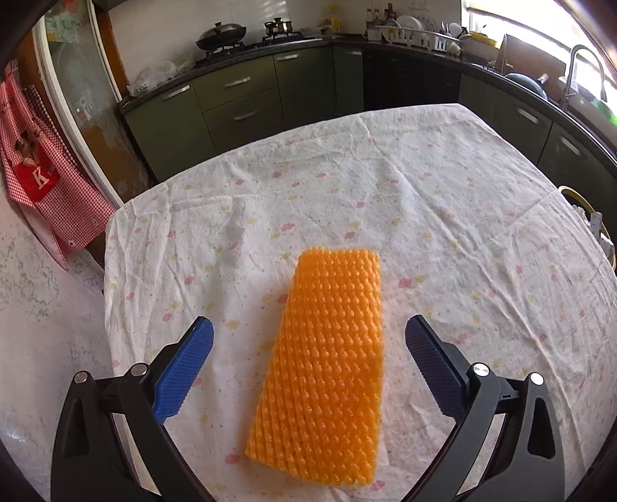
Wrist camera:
the camera and the white flowered tablecloth seen at (443,201) less than 10 cm apart? Answer: No.
Tell me the distance from the viewpoint to the spot at (115,294). Answer in a sentence. Answer: From where the picture was taken, the spot at (115,294) is about 17.9 cm away.
The spot at (471,221) or the spot at (169,143), farther from camera? Answer in a sentence. Answer: Out of the spot at (471,221) and the spot at (169,143), the one further from the camera is the spot at (169,143).
I need to know which of the spot at (406,395) and the spot at (493,227) is farther from the camera. Answer in a sentence. Answer: Of the spot at (406,395) and the spot at (493,227), the camera is farther from the spot at (493,227).
